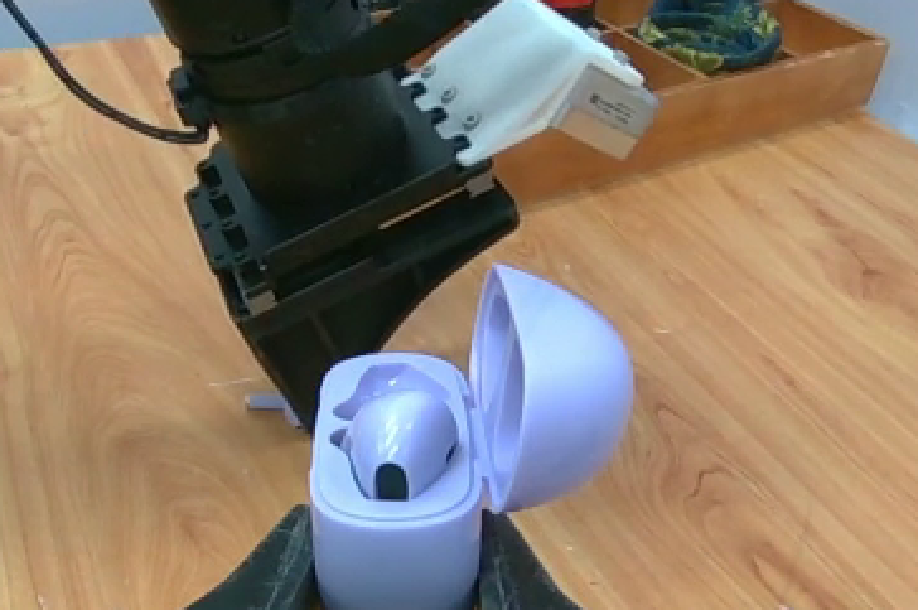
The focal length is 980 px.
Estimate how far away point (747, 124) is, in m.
0.617
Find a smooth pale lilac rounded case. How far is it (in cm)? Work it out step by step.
Pixel: (538, 404)
Opposite edges: (320, 593), (570, 296)
Size in pixels = sqrt((570 - 320)**2 + (593 - 296)**2) = 388 px
Actual size ~ 4.6 cm
Depth = focal length * actual size / size in pixels = 980 * 4.6 / 388 = 11.6 cm
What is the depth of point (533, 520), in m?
0.368
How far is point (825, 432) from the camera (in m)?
0.420
